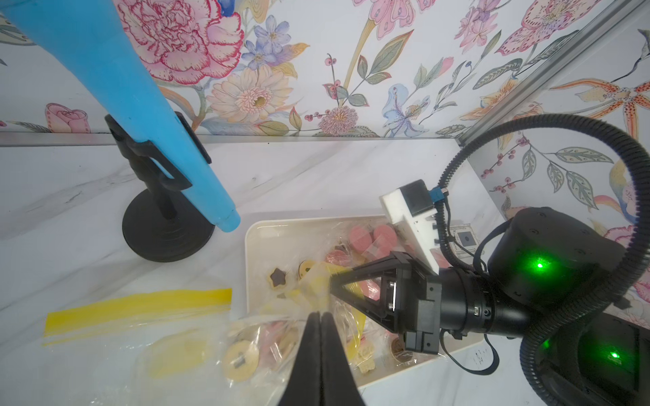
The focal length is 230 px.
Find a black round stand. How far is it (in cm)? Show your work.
Position in the image: (163, 240)
Opposite edges: (134, 198), (190, 255)
Apparent size = √((190 - 134)² + (255 - 198)²) = 80 px
Physical size ≈ 10.5 cm
Distance from the camera = focal length × physical size / apparent size = 230 × 10.5 / 80 = 30.2 cm
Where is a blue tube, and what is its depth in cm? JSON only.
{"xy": [78, 30], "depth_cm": 11.4}
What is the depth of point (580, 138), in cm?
50.8
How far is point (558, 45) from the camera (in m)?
0.50
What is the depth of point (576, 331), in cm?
16.6
